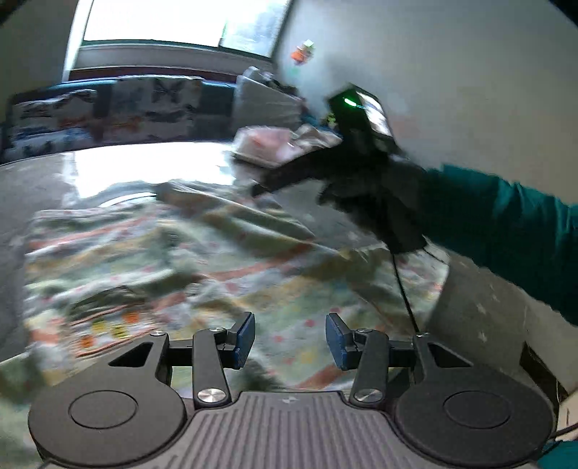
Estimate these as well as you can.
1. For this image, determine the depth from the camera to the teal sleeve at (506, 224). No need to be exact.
The teal sleeve at (506, 224) sits about 19 cm away.
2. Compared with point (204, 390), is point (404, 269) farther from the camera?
yes
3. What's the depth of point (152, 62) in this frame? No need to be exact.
Around 165 cm.
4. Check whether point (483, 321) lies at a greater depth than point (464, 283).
no
